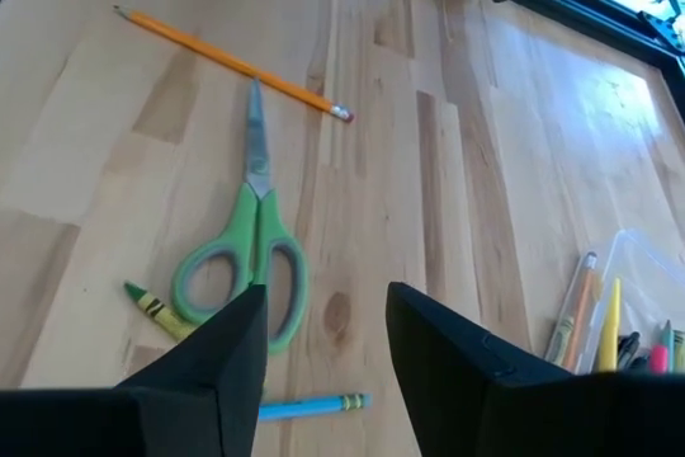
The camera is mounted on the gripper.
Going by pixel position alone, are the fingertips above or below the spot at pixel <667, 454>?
above

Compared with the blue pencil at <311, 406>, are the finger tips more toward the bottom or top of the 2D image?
top

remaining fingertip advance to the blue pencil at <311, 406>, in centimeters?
7.7 cm

